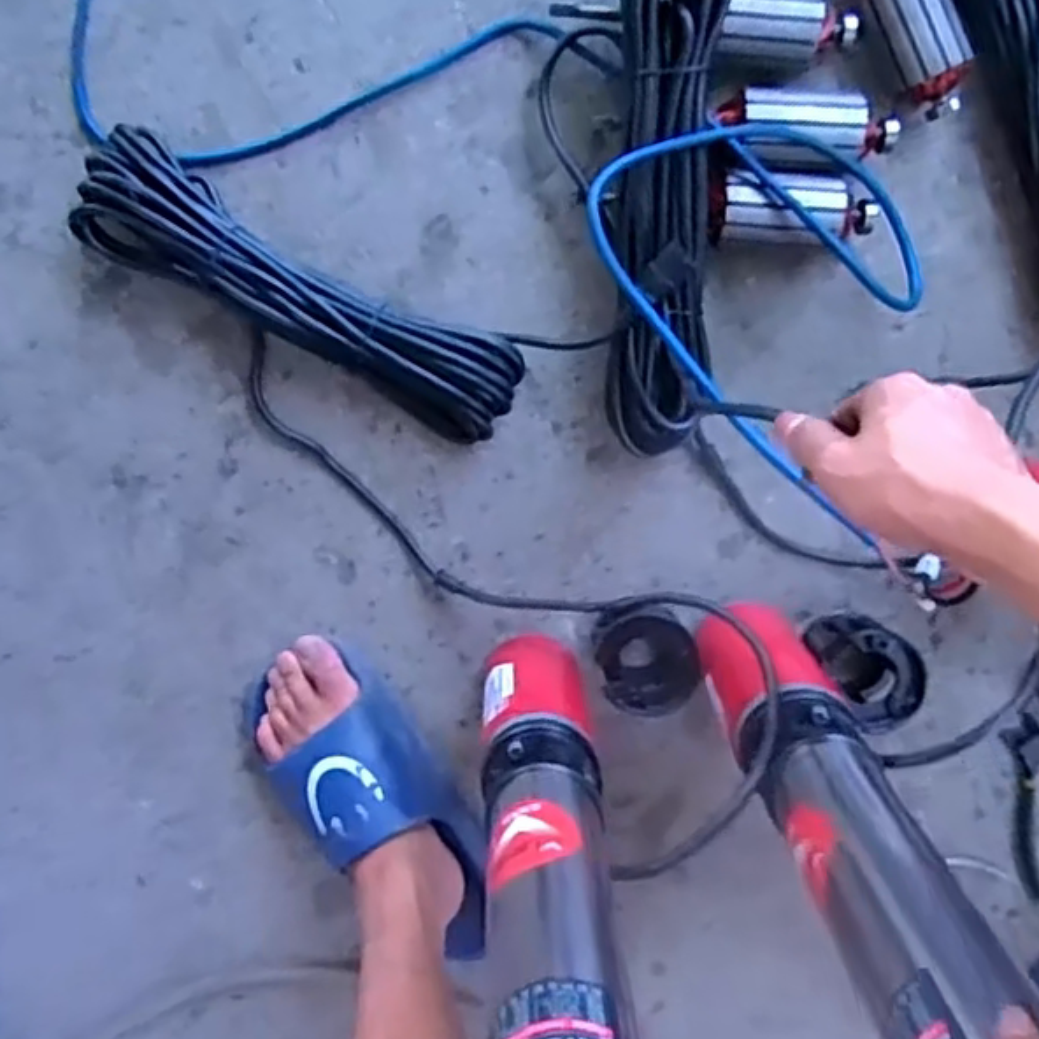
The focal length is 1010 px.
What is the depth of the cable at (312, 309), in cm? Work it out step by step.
Opposite edges: (85, 165), (504, 415)
Physical size: about 36.0 cm
Size in pixels = sqrt((504 - 85)^2 + (415 - 165)^2) = 488 px
Depth = focal length * physical size / size in pixels = 1010 * 36.0 / 488 = 74.5 cm
